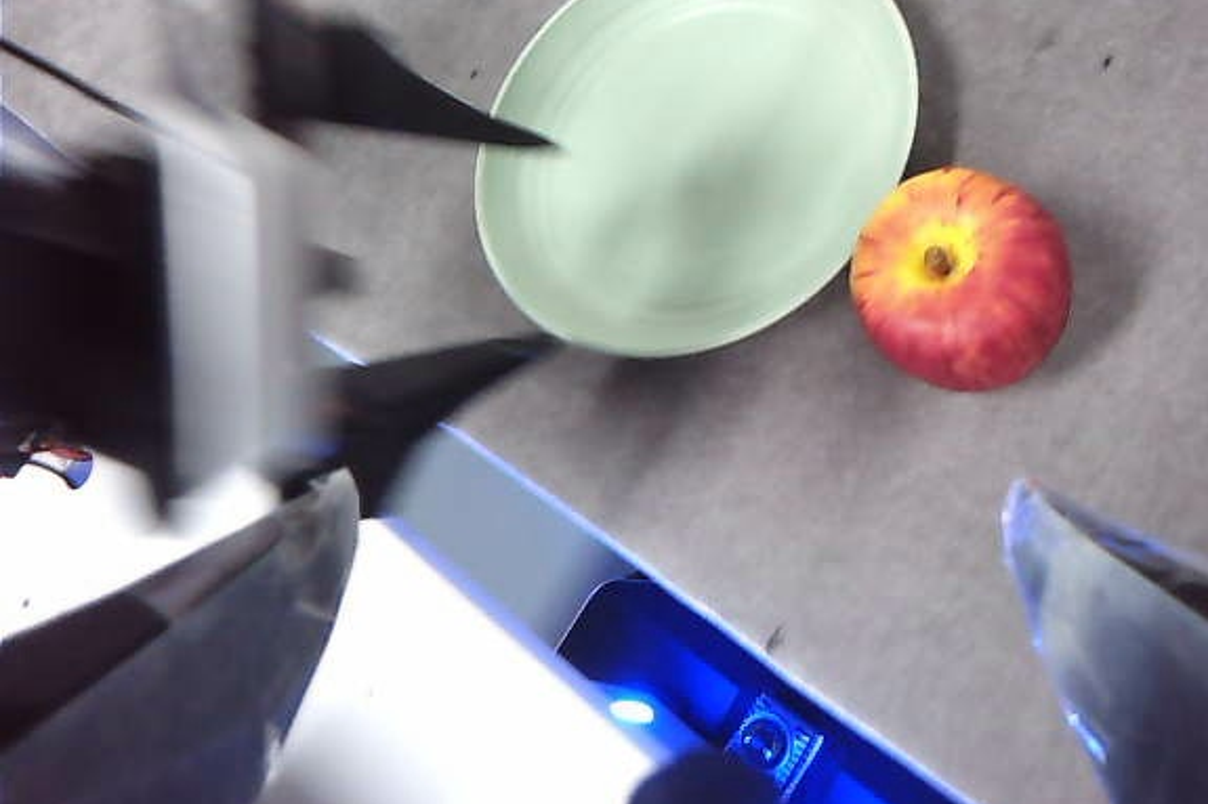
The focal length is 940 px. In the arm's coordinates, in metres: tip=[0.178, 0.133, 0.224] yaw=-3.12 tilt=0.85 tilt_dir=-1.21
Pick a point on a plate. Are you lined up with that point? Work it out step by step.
Plate: pixel (704, 141)
Spot straight below the gripper: (907, 650)
Offset right in the picture: about -0.070 m
Offset up in the picture: about 0.216 m
Picture right, in the arm's axes = (cos(yaw), sin(yaw)) = (cos(-3.12), sin(-3.12)) = (-1.000, -0.022)
Picture up, in the arm's axes = (-sin(yaw), cos(yaw)) = (0.022, -1.000)
Move = offset right * picture right + offset up * picture up = -0.070 * (-1.000, -0.022) + 0.216 * (0.022, -1.000) = (0.075, -0.214) m
Target = tip + move = (0.178, 0.133) + (0.075, -0.214) = (0.253, -0.081) m
Distance to move = sqrt(0.075^2 + (-0.214)^2) = 0.227 m
Lined up (within 0.02 m)? 0.227 >= 0.02, so no
